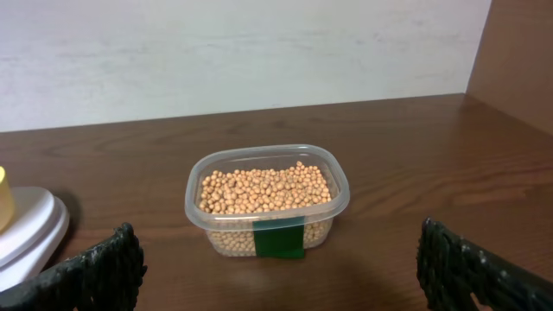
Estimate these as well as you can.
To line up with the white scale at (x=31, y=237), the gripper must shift left.
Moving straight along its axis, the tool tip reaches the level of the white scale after 15.0 cm.
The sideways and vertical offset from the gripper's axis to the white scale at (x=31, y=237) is 25.0 cm left and 12.5 cm down.
